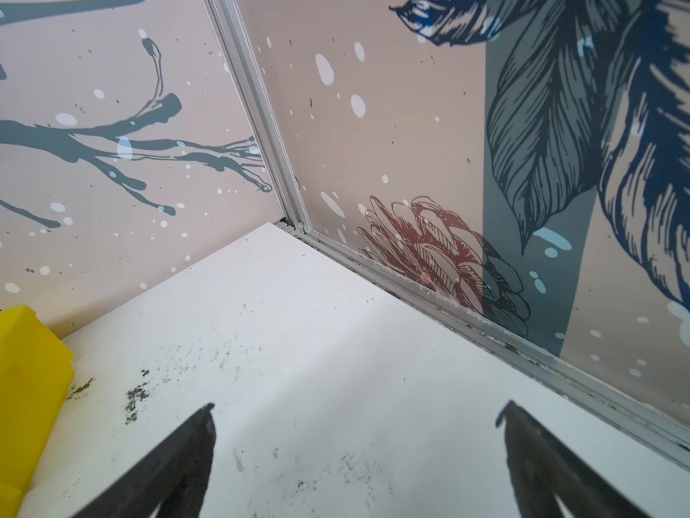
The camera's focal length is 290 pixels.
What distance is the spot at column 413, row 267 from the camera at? About 16.3 inches.
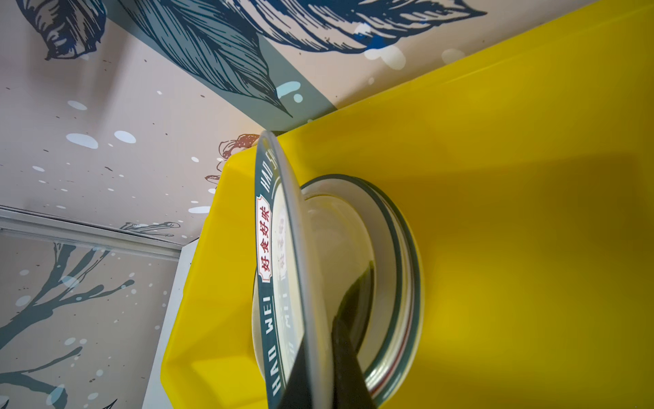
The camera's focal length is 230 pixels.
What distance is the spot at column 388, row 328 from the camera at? About 5.7 inches.
